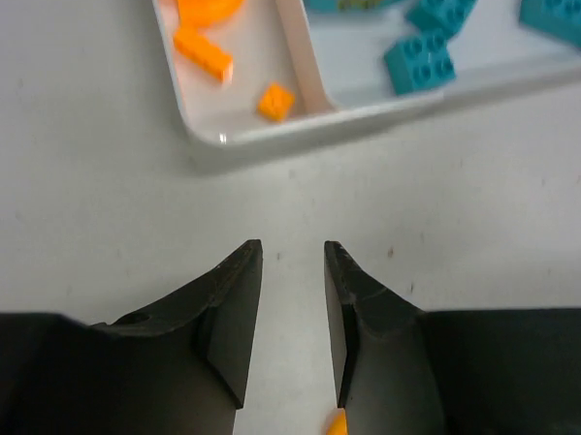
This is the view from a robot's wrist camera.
<question>How far ahead along the tool axis is the orange brick at x=276, y=101 from the TCP (centimeters)?</question>
<answer>9.7 cm</answer>
<question>How far ahead along the tool axis is the white tray at x=264, y=51 from the TCP (centimeters)?</question>
<answer>12.8 cm</answer>
<question>Is the gripper's aim off the white tray at x=264, y=51 by no more than 1 cm? Answer yes or no.</question>
<answer>no</answer>
<question>quick check: the orange brick at x=276, y=101 left or right of the tool tip</question>
<answer>left</answer>
